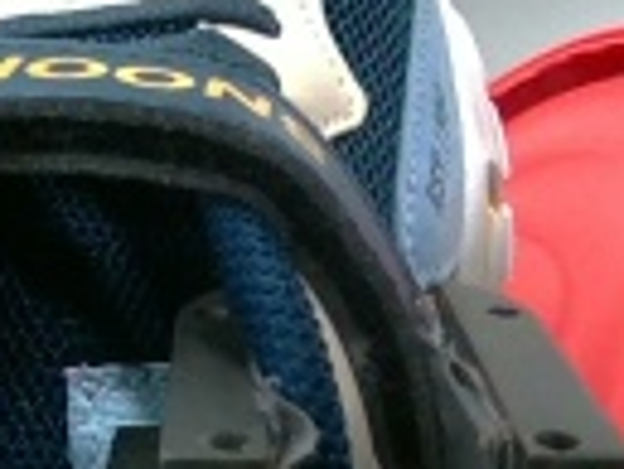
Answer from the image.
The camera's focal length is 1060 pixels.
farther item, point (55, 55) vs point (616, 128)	Point (616, 128)
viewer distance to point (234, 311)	4 inches
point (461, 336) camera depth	4 inches
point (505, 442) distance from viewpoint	3 inches
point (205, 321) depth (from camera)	4 inches
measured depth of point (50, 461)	4 inches
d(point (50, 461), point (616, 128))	9 inches
